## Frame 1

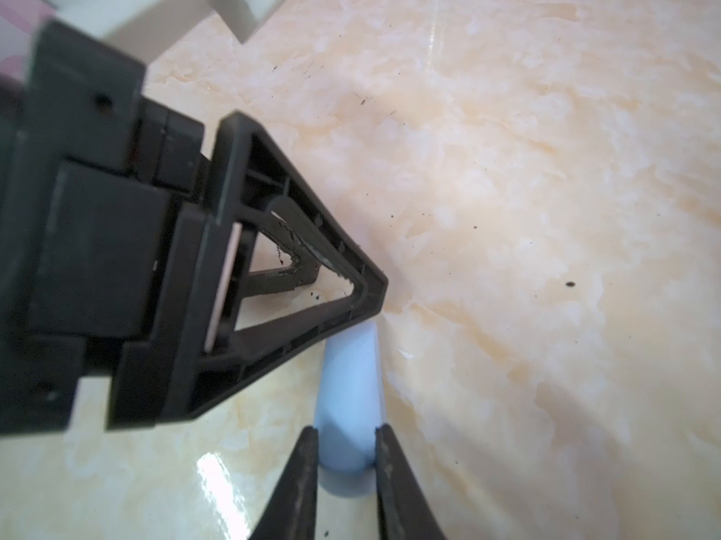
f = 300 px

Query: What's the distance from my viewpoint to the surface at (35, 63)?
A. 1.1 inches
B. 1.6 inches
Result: B. 1.6 inches
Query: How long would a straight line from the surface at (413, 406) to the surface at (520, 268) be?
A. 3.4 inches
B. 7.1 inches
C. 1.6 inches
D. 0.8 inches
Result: A. 3.4 inches
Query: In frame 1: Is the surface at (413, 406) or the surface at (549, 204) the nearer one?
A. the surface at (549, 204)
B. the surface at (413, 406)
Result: B. the surface at (413, 406)
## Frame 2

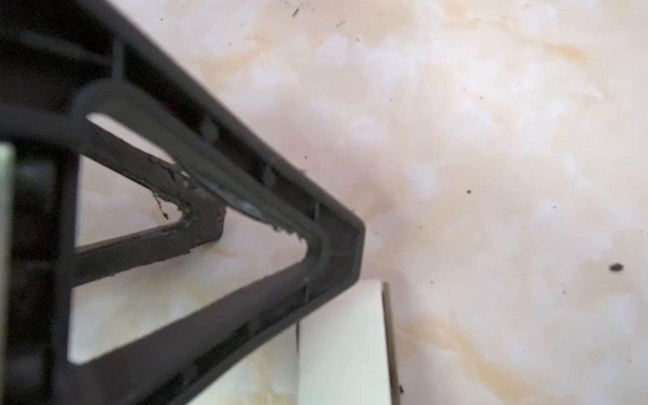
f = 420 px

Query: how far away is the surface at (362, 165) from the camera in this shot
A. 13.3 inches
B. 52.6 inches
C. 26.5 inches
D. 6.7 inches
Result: D. 6.7 inches
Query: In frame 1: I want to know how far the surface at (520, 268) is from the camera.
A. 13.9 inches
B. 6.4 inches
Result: B. 6.4 inches
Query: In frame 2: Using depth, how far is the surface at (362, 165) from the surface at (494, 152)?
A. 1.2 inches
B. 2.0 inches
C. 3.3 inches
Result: B. 2.0 inches
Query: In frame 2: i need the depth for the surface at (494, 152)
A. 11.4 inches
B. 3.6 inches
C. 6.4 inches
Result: C. 6.4 inches
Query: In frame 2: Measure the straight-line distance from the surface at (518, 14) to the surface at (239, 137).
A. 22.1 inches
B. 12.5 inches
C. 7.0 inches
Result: C. 7.0 inches
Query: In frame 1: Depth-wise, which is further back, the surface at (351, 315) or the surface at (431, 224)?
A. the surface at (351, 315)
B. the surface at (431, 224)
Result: B. the surface at (431, 224)
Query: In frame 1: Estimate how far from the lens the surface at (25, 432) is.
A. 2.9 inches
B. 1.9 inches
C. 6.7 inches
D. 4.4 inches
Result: B. 1.9 inches
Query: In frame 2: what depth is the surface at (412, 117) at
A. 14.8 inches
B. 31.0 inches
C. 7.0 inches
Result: C. 7.0 inches
